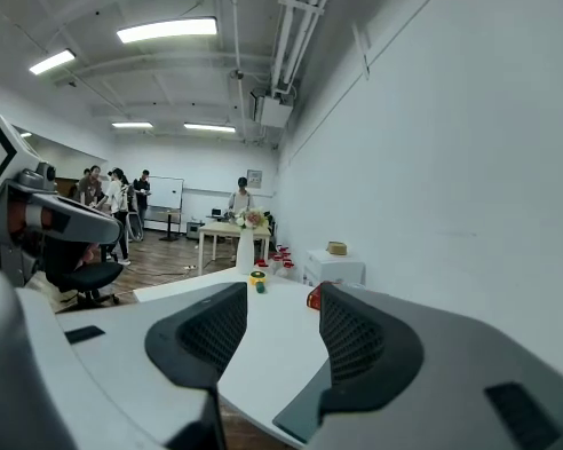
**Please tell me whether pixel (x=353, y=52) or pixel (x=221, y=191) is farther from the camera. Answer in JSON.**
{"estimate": "pixel (x=221, y=191)"}

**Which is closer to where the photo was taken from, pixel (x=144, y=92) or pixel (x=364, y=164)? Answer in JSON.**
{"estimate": "pixel (x=364, y=164)"}

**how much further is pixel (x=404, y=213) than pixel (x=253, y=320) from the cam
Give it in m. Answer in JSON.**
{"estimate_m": 0.201}

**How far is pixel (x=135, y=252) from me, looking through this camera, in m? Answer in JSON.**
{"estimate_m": 2.903}

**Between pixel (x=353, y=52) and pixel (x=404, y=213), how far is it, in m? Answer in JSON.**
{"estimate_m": 1.534}

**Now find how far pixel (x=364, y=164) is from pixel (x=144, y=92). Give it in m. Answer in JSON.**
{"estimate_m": 4.909}

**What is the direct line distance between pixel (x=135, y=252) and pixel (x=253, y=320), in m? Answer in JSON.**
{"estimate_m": 3.707}

